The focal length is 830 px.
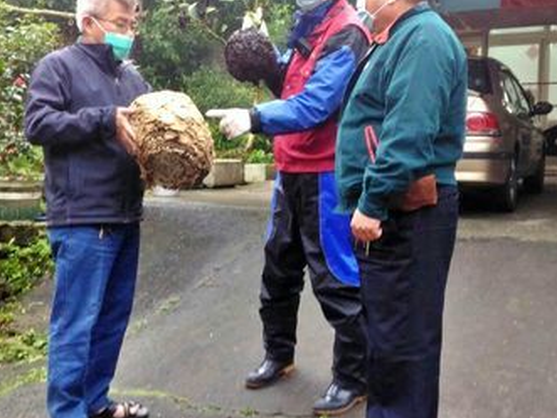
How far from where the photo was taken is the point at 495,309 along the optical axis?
469 cm

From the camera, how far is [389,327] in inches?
113

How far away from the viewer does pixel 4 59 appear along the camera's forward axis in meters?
7.47

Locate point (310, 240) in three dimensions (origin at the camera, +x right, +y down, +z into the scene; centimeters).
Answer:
(14, 13, 359)

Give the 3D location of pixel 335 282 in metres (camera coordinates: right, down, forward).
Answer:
(0.24, 0.31, 3.52)

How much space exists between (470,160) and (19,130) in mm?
3896

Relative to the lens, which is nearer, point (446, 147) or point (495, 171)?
point (446, 147)

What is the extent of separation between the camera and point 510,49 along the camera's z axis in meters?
15.0

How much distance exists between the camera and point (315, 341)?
4461 mm

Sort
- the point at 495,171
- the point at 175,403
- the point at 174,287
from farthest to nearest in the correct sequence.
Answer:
the point at 495,171 > the point at 174,287 > the point at 175,403

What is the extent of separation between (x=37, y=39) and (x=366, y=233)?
6.04 meters

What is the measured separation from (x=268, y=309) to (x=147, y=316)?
1.50 m

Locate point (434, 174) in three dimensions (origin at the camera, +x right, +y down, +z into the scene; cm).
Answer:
(54, -12, 288)

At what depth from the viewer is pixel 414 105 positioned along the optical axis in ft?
8.83

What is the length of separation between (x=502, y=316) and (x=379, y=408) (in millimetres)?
1711

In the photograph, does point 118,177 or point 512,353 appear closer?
point 118,177

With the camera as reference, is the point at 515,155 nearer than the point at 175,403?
No

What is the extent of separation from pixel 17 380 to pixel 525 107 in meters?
5.90

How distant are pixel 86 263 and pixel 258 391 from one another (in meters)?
1.11

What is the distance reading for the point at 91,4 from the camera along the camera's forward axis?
10.9 feet

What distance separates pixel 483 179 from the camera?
7003 mm

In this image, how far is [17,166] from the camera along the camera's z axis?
6889mm

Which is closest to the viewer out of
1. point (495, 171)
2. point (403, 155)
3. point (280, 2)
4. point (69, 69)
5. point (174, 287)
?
point (403, 155)
